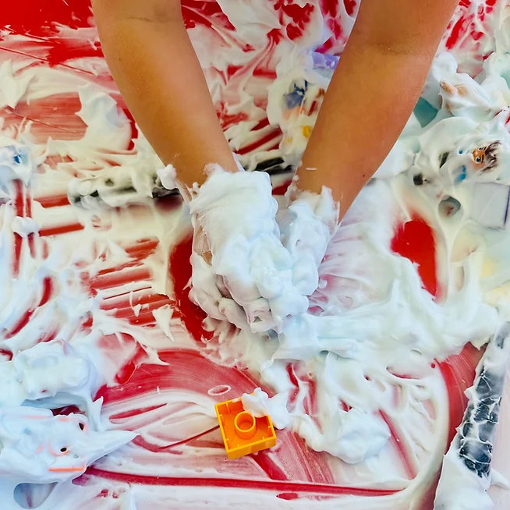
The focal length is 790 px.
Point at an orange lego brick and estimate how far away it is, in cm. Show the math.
Position in the image: (243, 430)
Edge pixels: (214, 406), (266, 448)
Size in pixels = sqrt((266 - 214)^2 + (448 - 406)^2) = 67 px
Physical size ≈ 3.9 cm
Distance = focal length * physical size / size in pixels = 790 * 3.9 / 67 = 46.0 cm
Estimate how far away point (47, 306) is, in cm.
51.6
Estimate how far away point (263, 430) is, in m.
0.461
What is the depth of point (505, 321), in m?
0.499
